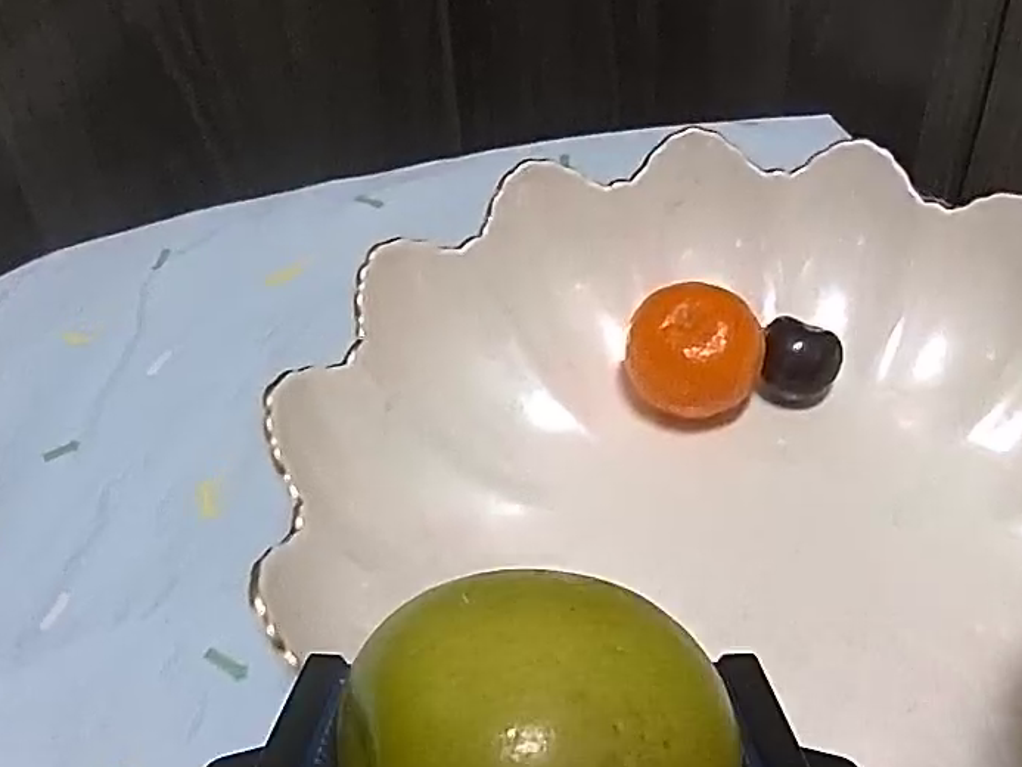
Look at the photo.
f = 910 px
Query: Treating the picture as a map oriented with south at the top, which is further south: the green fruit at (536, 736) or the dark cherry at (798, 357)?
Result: The dark cherry
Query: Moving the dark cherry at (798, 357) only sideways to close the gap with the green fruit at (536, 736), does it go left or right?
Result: Left
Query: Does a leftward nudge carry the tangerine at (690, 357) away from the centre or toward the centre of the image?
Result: Toward the centre
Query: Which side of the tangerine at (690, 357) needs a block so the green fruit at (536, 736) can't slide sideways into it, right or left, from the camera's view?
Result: Left
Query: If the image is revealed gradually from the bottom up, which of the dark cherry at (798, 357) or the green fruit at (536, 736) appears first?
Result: The green fruit
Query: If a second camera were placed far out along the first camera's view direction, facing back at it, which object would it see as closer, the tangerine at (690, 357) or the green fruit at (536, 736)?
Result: The tangerine
